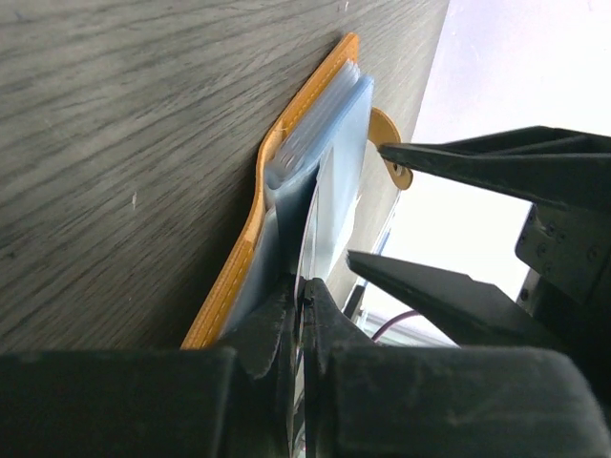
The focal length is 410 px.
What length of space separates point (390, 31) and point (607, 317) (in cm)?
17.4

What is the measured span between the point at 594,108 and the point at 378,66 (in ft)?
1.242

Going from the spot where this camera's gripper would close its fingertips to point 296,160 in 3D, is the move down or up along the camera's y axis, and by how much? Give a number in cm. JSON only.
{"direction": "up", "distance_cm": 3.9}

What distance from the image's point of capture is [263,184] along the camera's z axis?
0.115 m

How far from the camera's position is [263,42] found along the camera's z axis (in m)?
0.100

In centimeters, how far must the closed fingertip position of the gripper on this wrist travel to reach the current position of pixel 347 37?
9.1

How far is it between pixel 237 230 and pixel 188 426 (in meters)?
0.093

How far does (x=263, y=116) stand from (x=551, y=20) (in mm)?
465

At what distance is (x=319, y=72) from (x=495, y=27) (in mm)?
420

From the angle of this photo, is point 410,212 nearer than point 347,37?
No

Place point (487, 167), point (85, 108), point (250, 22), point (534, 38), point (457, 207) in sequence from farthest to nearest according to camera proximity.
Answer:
1. point (457, 207)
2. point (534, 38)
3. point (487, 167)
4. point (250, 22)
5. point (85, 108)

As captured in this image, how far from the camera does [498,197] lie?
580 millimetres

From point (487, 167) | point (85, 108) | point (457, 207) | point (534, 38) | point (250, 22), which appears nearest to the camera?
point (85, 108)

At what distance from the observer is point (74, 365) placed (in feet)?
0.106

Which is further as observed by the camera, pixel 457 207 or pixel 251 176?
pixel 457 207

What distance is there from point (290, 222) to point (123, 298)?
0.059m

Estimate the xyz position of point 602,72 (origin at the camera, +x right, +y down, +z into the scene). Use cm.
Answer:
(32.2, -17.0, 44.5)

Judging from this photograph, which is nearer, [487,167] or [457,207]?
[487,167]

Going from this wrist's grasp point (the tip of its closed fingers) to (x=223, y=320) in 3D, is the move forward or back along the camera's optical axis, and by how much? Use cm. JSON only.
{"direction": "back", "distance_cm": 4.9}

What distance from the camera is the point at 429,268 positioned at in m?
0.184

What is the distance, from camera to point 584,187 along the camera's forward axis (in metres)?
0.124

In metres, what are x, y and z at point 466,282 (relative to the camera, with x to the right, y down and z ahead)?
(0.069, 0.023, 0.177)

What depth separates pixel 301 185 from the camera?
0.123m

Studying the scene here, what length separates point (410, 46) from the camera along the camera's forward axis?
0.988ft

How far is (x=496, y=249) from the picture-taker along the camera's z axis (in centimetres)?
62.4

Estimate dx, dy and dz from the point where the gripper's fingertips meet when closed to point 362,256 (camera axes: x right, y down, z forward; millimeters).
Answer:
(28, -7, 34)

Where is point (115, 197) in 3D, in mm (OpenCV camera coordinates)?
(-32, -5, 70)
